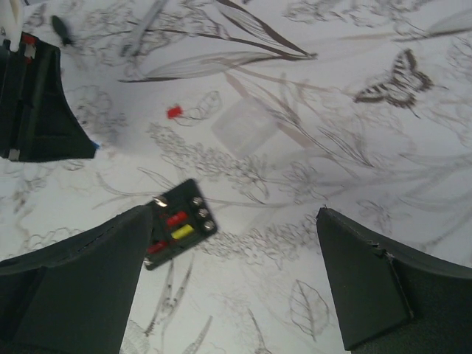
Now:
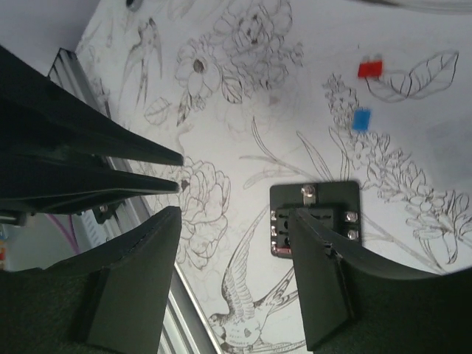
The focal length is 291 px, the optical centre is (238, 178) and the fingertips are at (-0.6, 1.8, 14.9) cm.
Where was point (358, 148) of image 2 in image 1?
[185, 158]
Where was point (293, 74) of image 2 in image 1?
[123, 132]
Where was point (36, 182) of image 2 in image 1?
out of view
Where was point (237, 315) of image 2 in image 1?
out of view
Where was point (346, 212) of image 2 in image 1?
[192, 198]
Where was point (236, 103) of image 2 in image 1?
[78, 169]
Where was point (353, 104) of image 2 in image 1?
[171, 134]
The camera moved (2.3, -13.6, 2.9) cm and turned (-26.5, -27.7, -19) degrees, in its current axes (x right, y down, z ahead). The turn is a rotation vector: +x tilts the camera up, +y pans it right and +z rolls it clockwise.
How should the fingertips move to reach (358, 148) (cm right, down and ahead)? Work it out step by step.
Same point in image 1: (185, 158)
Lens distortion: small
With the camera's turn undone = (185, 158) rotated by (26.5, 27.7, 19) degrees = (371, 9)
Shift in y = 9 - 148 = -139 px
Pixels from centre = 9 - 178 = -169 px
Depth = (focal length * move down - pixels from centre * move ahead) / shift = (291 * (-13.6) - (-169) * 2.9) / (-139) = (-3957.6 - (-490.1)) / (-139) = -3467.5 / (-139) = 24.9 cm
Right of the camera = (x - centre x) * depth / focal length = (358 - 238) * 24.9 / 291 = 10.3 cm
Down from the camera = (y - centre y) * depth / focal length = (148 - 178) * 24.9 / 291 = -2.6 cm
From the fingertips = (right, down, depth) - fingertips = (10.3, -2.6, 24.9) - (-0.6, 1.8, 14.9) = (10.9, -4.4, 10.0) cm
Would the fingertips close on that exact spot? no
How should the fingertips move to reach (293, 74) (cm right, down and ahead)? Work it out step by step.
Same point in image 1: (123, 132)
Lens distortion: small
With the camera's turn undone = (123, 132) rotated by (26.5, 27.7, 19) degrees = (311, -40)
Shift in y = -40 - 74 = -114 px
Pixels from centre = -40 - 178 = -218 px
Depth = (focal length * move down - pixels from centre * move ahead) / shift = (291 * (-13.6) - (-218) * 2.9) / (-114) = (-3957.6 - (-632.2)) / (-114) = -3325.4 / (-114) = 29.2 cm
Right of the camera = (x - centre x) * depth / focal length = (293 - 238) * 29.2 / 291 = 5.5 cm
Down from the camera = (y - centre y) * depth / focal length = (74 - 178) * 29.2 / 291 = -10.4 cm
From the fingertips = (right, down, depth) - fingertips = (5.5, -10.4, 29.2) - (-0.6, 1.8, 14.9) = (6.1, -12.2, 14.3) cm
Would the fingertips close on that exact spot? no
